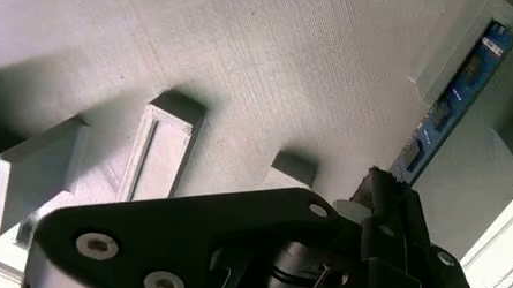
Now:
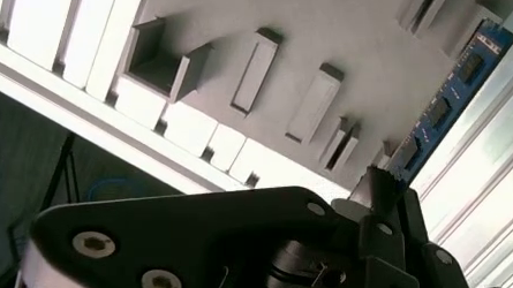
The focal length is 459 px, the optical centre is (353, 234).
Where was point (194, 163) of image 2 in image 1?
hidden
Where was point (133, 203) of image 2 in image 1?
on the gripper
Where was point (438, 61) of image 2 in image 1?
[485, 146]
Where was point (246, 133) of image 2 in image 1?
hidden
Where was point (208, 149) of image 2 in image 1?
hidden
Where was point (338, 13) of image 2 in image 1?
[303, 65]
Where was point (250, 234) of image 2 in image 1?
on the gripper
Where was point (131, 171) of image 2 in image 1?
hidden
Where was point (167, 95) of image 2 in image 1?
out of view
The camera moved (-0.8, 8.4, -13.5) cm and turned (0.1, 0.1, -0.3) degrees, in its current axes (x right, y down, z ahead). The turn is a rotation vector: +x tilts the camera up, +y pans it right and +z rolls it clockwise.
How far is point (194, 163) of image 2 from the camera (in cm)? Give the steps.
Match in image 1: hidden, so can't triangulate
Depth by eye ~ 36.3 cm
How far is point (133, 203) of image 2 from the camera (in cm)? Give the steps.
Match in image 1: it moves with the camera, so can't triangulate
Depth by eye ~ 8.7 cm
